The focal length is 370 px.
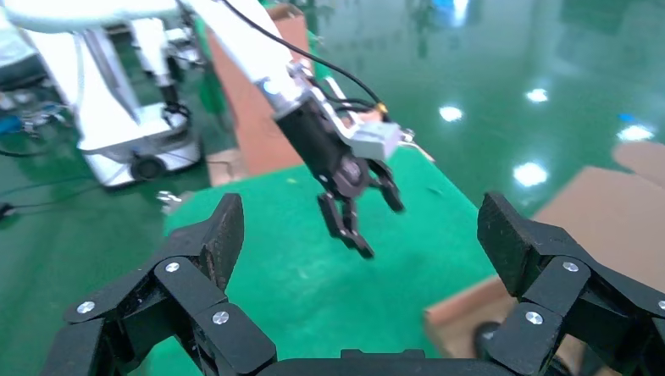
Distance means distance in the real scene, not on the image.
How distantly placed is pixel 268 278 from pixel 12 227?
1691 mm

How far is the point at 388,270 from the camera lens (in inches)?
23.75

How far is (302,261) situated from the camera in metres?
0.626

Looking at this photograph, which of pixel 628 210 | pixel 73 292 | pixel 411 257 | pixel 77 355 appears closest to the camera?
pixel 77 355

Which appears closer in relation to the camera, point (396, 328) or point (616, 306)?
point (616, 306)

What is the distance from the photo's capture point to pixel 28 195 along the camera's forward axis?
1840mm

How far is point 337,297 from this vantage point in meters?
0.566

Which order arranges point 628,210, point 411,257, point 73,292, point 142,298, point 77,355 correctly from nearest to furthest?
point 77,355, point 142,298, point 628,210, point 411,257, point 73,292

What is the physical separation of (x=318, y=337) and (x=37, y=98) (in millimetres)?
2797

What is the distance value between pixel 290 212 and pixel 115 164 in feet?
4.720

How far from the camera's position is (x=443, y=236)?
2.156 ft

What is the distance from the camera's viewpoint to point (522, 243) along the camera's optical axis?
112 mm

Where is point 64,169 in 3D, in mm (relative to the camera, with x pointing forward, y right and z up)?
(2010, -1448, 99)

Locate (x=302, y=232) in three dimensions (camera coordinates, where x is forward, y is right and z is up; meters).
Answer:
(0.681, -0.054, -0.082)

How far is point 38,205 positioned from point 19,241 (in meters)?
0.256

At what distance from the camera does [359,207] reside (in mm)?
729

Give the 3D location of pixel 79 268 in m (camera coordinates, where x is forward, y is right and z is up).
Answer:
(1.463, -0.997, -0.315)

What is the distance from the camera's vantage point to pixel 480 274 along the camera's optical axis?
1.919 feet

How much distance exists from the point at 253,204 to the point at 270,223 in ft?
0.241

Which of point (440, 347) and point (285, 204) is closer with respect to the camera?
point (440, 347)

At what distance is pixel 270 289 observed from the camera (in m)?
0.582

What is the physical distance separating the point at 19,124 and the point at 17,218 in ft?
3.372

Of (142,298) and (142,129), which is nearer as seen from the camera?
(142,298)
